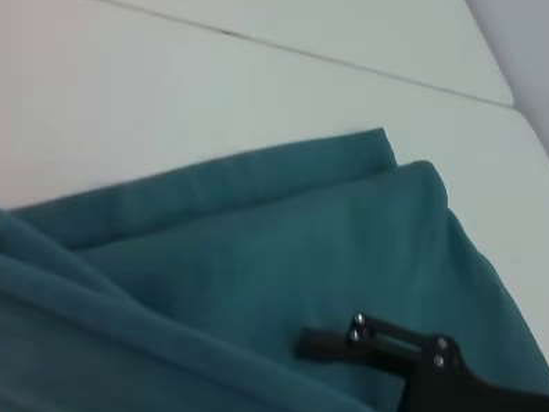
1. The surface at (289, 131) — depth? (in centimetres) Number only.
54.9
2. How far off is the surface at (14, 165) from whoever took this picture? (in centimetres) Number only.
37.1
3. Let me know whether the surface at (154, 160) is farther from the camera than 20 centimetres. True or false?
True.
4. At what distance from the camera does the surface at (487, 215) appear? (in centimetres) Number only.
71.3
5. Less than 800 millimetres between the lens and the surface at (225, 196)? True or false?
True.
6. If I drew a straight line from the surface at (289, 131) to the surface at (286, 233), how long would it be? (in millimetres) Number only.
101
